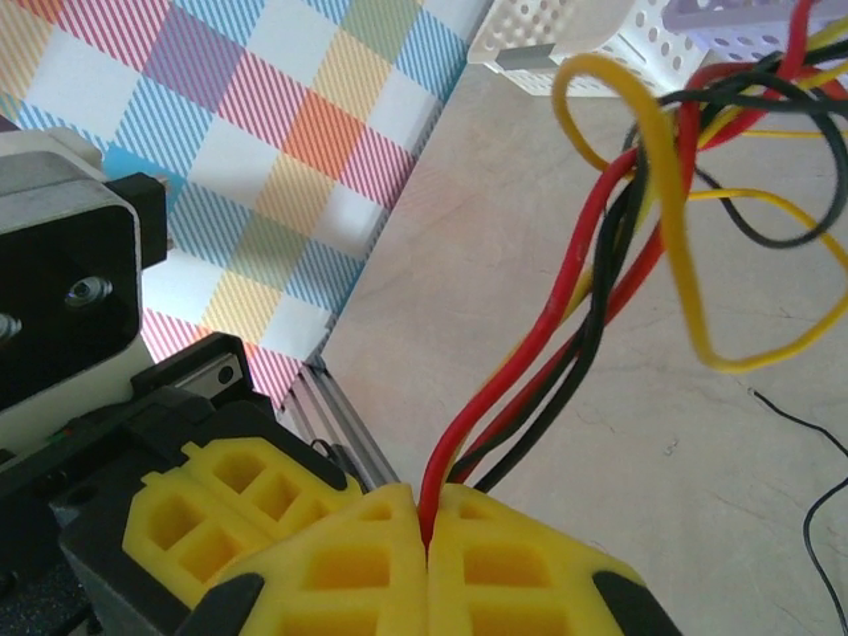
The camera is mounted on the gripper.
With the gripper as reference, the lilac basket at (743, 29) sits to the right.
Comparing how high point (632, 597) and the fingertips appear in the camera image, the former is lower.
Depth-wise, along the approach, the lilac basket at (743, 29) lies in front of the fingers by 23.2 centimetres.
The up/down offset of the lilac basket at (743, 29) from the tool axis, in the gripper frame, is 8.9 centimetres up.
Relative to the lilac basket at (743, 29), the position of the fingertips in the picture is lower.
